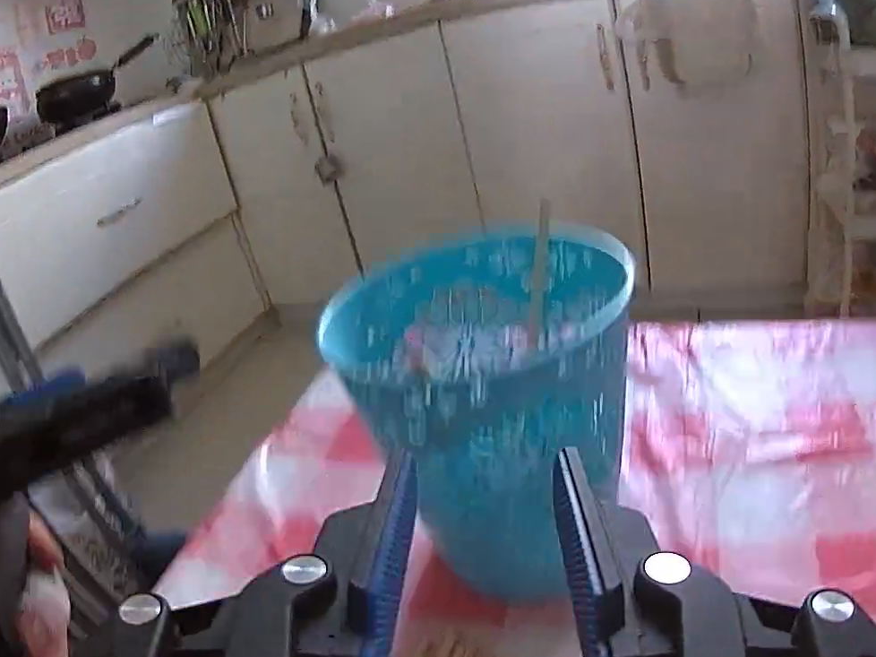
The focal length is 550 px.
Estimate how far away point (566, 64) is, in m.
1.06
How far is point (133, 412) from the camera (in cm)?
13.5
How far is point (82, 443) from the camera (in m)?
0.12
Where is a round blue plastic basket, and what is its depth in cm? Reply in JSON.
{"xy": [484, 417], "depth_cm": 19.3}
